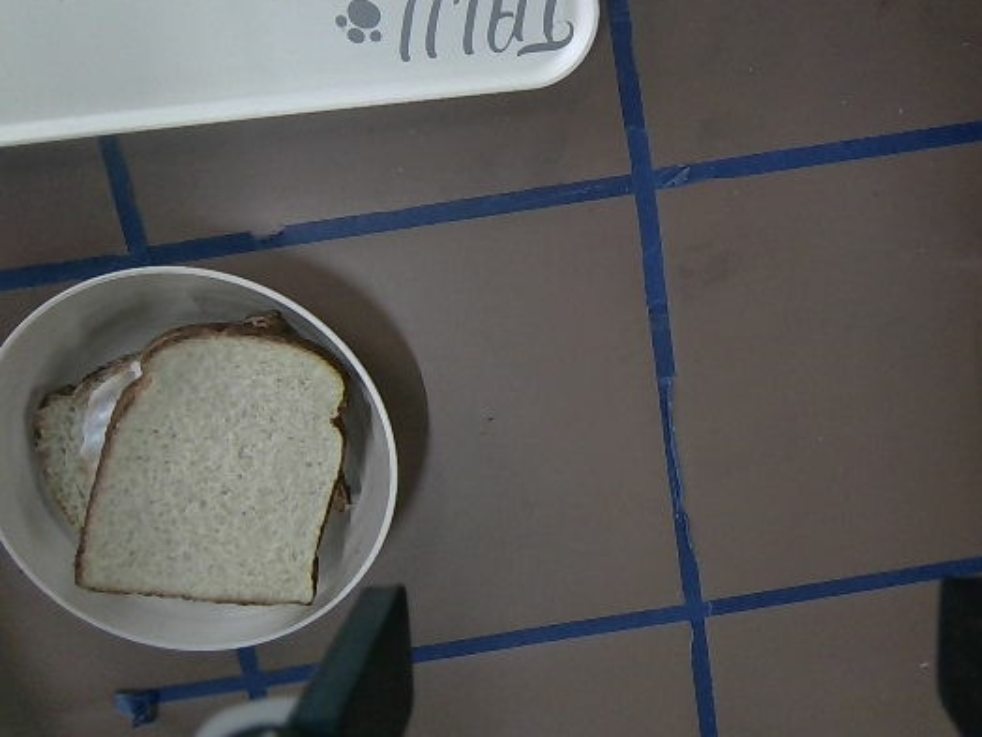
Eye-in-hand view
Q: I'm about to grab the bread located at (218, 475). How wide is it (m)?
A: 0.104
Q: What is the distance between the camera and the bread located at (218, 475) (m)?
A: 0.417
